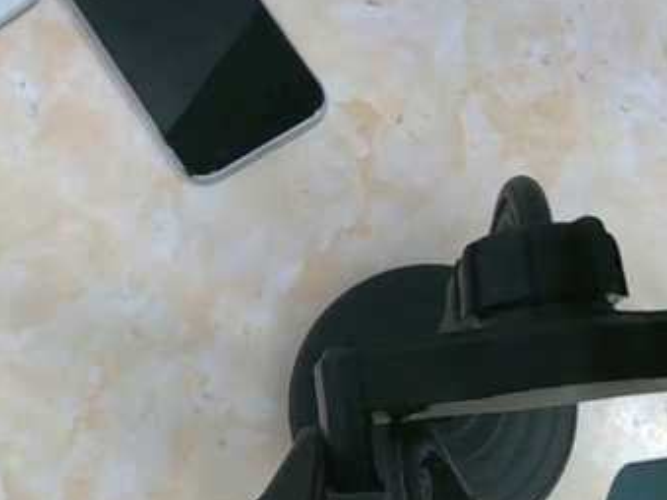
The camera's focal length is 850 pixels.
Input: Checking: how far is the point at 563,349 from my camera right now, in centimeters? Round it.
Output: approximately 13 cm
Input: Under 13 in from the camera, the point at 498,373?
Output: yes
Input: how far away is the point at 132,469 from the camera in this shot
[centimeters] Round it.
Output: approximately 33 cm
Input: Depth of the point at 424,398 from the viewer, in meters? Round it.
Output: approximately 0.13 m
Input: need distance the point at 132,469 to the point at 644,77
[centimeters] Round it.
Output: approximately 28 cm
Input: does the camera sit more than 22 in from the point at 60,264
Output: no
